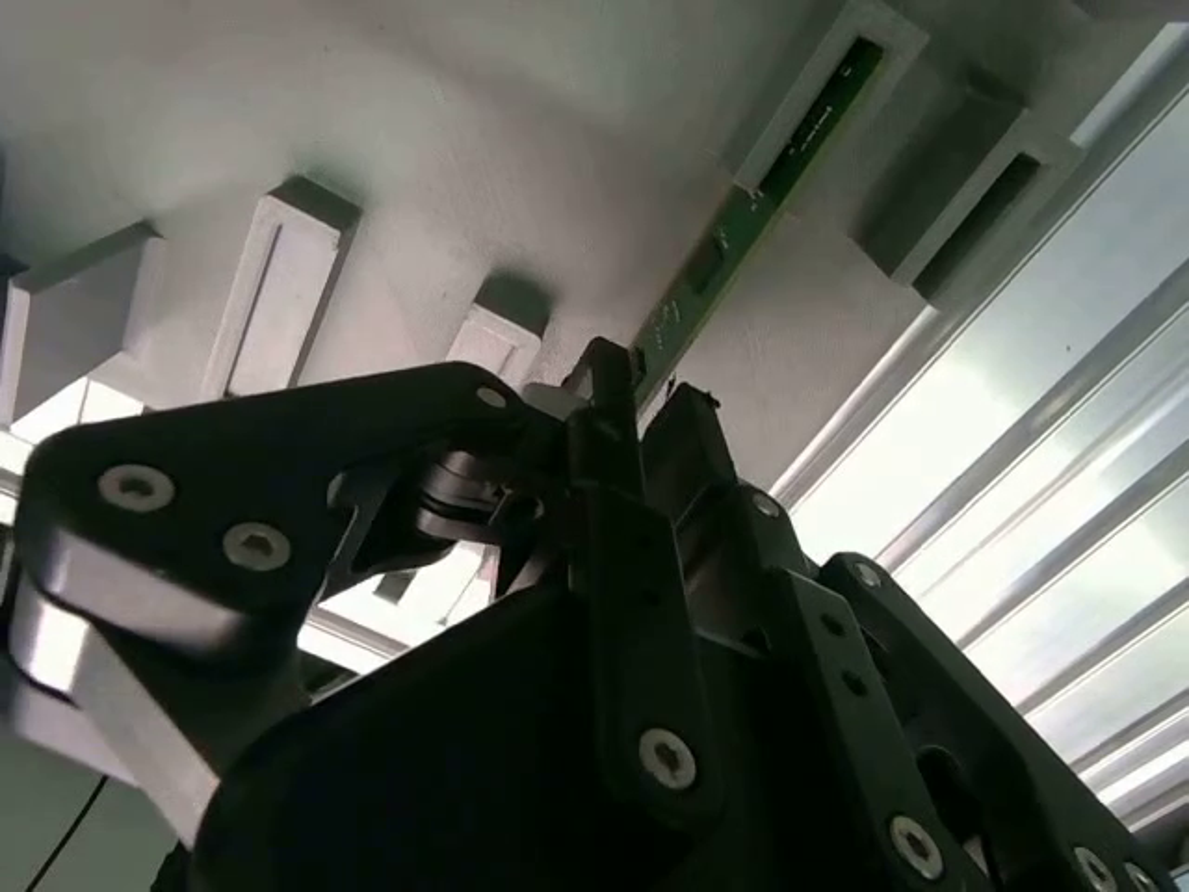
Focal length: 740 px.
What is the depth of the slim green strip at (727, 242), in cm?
13.6
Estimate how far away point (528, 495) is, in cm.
11.3
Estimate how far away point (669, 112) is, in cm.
14.8
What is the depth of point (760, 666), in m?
0.092
